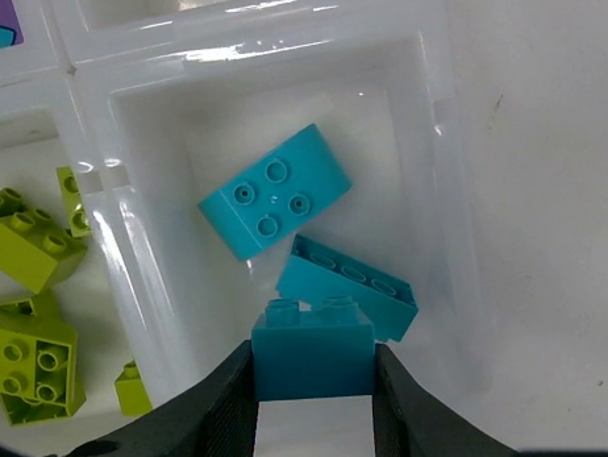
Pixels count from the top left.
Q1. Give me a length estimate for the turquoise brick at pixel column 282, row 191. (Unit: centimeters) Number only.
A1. 5.9

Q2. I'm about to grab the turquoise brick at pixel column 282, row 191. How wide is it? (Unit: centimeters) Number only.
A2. 3.1

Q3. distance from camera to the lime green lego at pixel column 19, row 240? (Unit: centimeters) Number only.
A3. 22.1

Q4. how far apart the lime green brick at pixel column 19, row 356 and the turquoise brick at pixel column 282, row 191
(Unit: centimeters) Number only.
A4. 13.6

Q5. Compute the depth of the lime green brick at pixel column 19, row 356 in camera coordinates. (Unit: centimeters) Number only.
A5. 22.3

